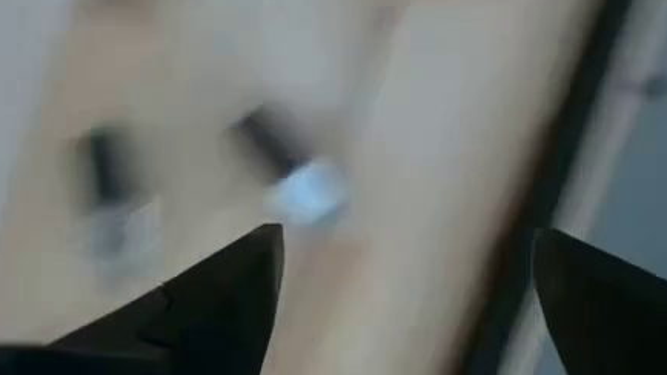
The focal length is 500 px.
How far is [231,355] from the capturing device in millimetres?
80

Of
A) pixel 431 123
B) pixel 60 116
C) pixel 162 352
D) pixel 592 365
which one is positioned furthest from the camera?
pixel 431 123

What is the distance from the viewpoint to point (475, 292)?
0.267 metres

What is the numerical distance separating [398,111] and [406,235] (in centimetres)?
6.3

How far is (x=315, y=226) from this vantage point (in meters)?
0.241

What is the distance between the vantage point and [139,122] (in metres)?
0.216

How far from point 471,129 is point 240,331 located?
0.635 ft

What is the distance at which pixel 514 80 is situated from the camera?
0.817 feet

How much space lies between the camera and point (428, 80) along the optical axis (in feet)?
0.785

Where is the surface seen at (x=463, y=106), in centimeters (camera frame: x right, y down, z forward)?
(6.6, -4.1, 24.6)

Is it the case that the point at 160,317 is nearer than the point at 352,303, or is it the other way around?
the point at 160,317

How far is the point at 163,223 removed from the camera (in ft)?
0.742

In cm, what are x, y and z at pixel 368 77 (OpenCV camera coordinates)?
(1.7, -5.2, 23.3)

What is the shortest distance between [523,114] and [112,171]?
200 mm

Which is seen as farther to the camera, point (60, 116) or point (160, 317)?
point (60, 116)

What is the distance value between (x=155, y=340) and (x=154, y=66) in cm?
17.5

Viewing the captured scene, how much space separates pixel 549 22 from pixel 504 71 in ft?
0.117

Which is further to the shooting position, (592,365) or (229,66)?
(229,66)

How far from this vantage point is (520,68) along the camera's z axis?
24.8 cm

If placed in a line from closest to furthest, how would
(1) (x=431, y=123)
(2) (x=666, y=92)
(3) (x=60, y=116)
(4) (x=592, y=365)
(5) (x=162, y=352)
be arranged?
1. (5) (x=162, y=352)
2. (4) (x=592, y=365)
3. (3) (x=60, y=116)
4. (1) (x=431, y=123)
5. (2) (x=666, y=92)

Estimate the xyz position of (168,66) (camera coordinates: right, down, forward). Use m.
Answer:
(-0.071, -0.052, 0.214)

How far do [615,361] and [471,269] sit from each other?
0.628 ft

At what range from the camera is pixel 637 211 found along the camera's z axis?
0.933 ft
